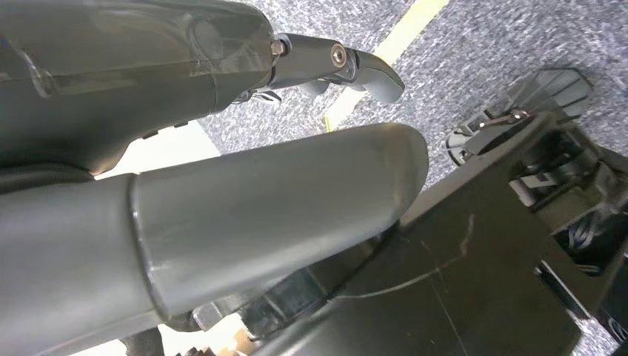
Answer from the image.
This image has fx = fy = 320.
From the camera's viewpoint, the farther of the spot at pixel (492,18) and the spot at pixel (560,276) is the spot at pixel (492,18).
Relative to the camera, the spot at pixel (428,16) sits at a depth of 0.56 meters.
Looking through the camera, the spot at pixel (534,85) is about 0.49 meters away.
